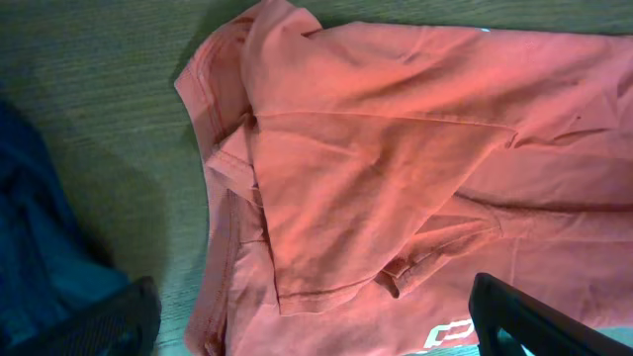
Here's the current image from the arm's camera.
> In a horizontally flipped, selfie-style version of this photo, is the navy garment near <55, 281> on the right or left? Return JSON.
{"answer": "right"}
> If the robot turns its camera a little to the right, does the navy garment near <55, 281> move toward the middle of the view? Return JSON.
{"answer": "no"}
